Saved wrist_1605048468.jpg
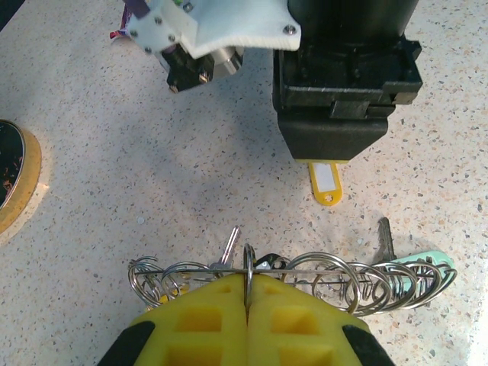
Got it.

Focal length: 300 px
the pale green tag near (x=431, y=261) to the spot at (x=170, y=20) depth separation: 71 mm.
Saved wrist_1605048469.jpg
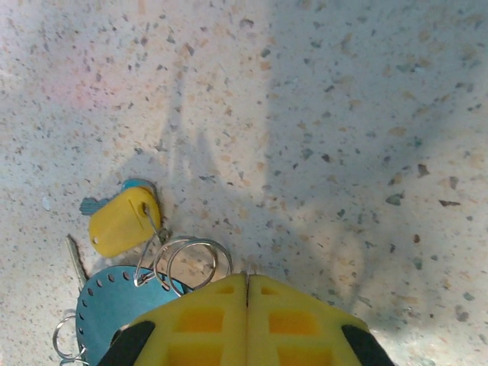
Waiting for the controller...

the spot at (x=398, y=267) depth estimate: 82 mm.
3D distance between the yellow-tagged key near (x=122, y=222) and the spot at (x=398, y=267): 104 mm.
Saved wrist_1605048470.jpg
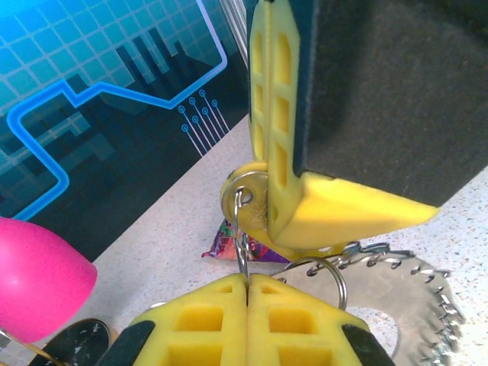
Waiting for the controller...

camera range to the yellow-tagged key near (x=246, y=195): 82 mm.
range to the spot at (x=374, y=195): 59 mm.
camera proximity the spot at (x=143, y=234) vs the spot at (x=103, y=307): The spot at (x=103, y=307).
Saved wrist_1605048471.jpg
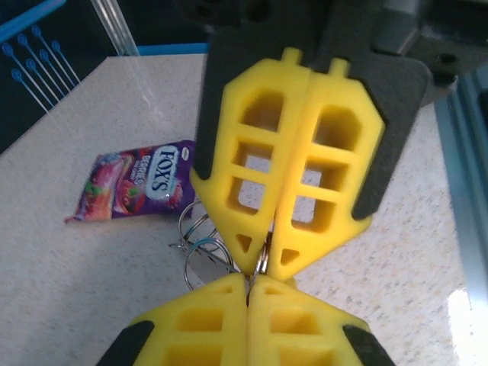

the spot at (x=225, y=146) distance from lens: 80 mm.
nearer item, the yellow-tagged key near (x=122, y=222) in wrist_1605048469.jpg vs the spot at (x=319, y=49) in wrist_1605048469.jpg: The spot at (x=319, y=49) in wrist_1605048469.jpg.
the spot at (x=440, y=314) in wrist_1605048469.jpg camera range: 79 mm.
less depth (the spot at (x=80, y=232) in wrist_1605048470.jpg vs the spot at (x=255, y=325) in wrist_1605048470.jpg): The spot at (x=255, y=325) in wrist_1605048470.jpg.
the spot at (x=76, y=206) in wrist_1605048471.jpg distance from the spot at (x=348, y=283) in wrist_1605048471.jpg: 347 mm.
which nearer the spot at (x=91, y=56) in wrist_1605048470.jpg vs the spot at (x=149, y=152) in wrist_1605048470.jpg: The spot at (x=91, y=56) in wrist_1605048470.jpg.
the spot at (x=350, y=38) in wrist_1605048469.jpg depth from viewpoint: 75 mm.
